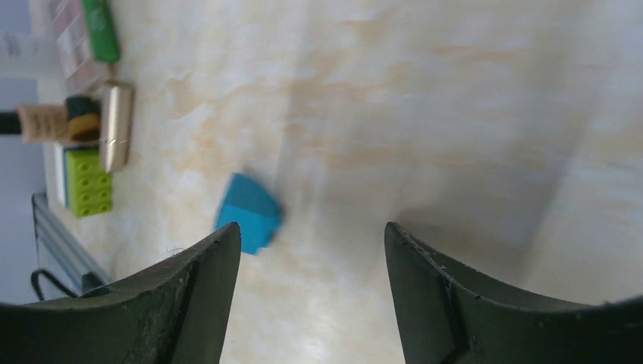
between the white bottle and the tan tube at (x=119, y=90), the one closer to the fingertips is the tan tube.
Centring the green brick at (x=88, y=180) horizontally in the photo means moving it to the right.
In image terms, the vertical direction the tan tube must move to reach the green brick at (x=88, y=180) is down.
